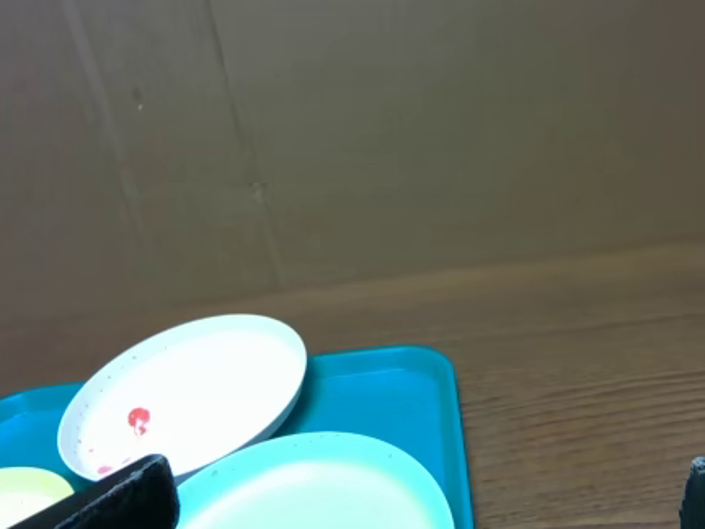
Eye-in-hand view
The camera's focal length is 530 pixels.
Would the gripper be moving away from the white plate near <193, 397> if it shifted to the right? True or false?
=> True
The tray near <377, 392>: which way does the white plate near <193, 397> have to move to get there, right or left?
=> right
